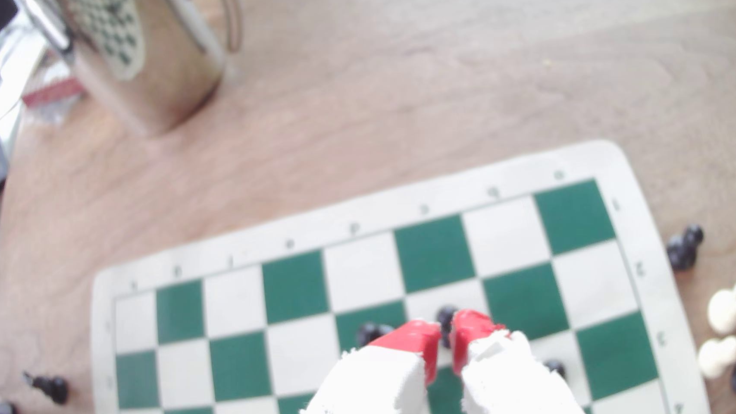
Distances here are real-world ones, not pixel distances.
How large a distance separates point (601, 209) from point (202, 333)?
0.740ft

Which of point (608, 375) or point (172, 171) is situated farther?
point (172, 171)

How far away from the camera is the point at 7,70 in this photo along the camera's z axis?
0.54m

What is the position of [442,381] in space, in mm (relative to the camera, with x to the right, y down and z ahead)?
(34, 81, 235)

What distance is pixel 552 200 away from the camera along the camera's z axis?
0.26 m

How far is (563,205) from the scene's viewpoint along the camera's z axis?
26.0 cm

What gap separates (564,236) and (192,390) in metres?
0.21

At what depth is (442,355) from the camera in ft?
0.79

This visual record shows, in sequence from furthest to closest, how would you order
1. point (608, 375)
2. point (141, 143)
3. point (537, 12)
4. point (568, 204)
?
point (141, 143) > point (537, 12) > point (568, 204) > point (608, 375)

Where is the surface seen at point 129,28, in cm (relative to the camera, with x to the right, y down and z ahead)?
(-15.4, -11.4, 28.7)

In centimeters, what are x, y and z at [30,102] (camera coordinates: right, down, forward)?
(-33.6, -10.5, 40.2)

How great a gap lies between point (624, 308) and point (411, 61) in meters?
0.20

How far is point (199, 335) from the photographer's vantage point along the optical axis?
0.28m

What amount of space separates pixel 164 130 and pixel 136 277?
0.11 m

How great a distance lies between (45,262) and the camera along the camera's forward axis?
1.120 feet

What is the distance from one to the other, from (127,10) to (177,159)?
11.5cm

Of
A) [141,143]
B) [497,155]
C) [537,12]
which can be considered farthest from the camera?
[141,143]

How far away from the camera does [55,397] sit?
0.900ft

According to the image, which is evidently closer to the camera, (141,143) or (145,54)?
(145,54)

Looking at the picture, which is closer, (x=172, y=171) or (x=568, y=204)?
(x=568, y=204)

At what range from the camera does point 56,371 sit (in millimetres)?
294

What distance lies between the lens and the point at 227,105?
0.35m

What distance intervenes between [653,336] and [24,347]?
0.42 m
